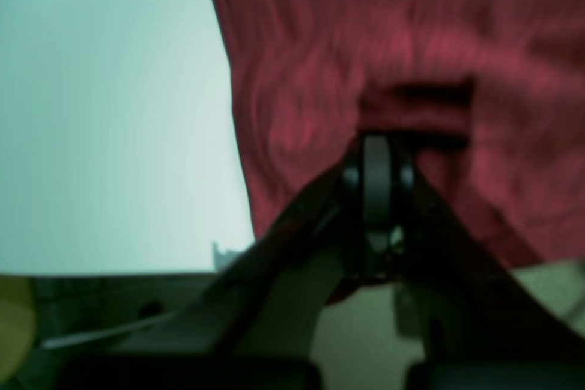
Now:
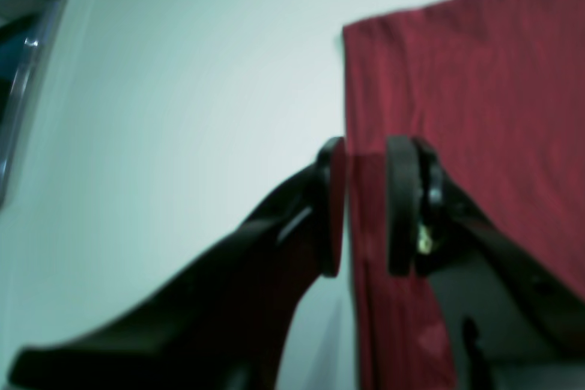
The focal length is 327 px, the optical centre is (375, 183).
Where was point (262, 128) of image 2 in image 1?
out of view
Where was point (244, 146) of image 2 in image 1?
out of view
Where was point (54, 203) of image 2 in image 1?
out of view
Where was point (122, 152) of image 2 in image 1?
out of view
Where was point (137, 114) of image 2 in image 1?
out of view
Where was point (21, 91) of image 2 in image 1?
out of view
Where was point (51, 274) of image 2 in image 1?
out of view
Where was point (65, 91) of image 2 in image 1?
out of view
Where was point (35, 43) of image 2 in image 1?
out of view
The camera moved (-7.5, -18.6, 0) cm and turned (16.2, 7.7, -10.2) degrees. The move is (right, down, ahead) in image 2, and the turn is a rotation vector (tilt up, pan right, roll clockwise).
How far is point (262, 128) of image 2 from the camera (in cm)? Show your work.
Match in image 1: out of view, so can't triangulate
Estimated depth ≈ 21.7 cm
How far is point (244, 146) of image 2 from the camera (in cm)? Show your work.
Match in image 1: out of view, so can't triangulate
Estimated depth ≈ 21.7 cm
